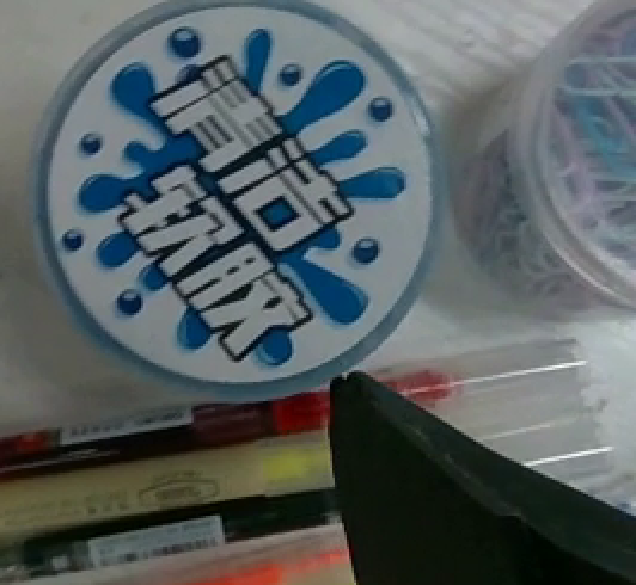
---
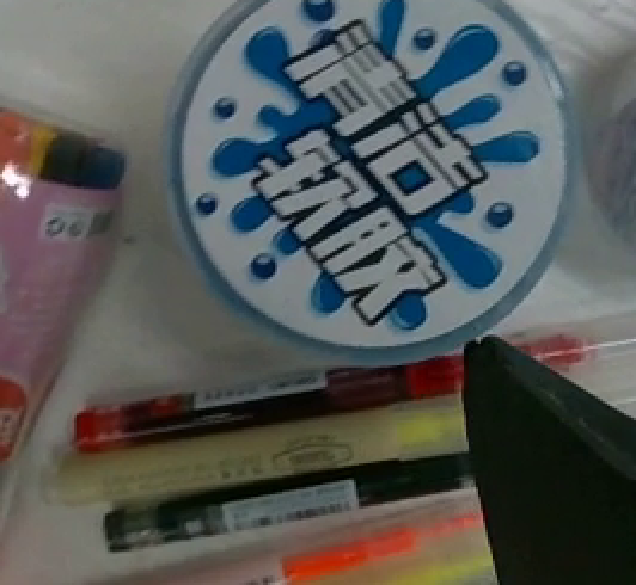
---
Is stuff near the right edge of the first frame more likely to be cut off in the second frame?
Yes.

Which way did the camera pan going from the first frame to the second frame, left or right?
Left.

